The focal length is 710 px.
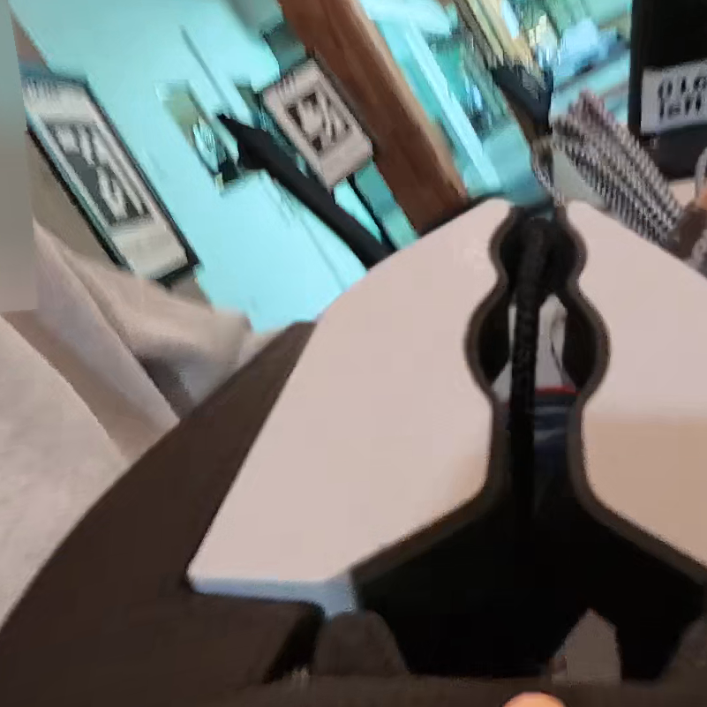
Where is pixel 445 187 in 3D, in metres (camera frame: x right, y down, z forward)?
(0.277, -0.482, 2.011)

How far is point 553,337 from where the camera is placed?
22.9 centimetres

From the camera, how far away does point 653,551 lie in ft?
0.22

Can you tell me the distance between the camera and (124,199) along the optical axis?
1.03 metres

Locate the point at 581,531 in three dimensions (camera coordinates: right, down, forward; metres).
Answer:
(0.024, 0.018, 0.074)

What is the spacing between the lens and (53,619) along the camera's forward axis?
0.07m

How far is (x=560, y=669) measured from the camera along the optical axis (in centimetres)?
28.0

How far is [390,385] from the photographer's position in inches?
3.52

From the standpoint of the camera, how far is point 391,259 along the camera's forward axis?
0.361 feet

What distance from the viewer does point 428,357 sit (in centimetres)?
9.2

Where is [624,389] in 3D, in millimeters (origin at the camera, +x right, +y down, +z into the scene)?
(33, 5, 82)

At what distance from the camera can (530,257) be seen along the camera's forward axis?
0.394ft
